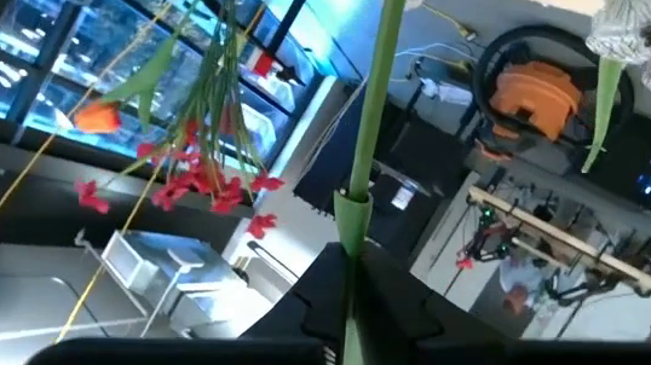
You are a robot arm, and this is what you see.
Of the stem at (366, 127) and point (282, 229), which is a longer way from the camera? Point (282, 229)
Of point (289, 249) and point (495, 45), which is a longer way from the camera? Point (289, 249)
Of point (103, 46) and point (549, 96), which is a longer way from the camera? Point (103, 46)
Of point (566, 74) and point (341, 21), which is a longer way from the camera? Point (341, 21)
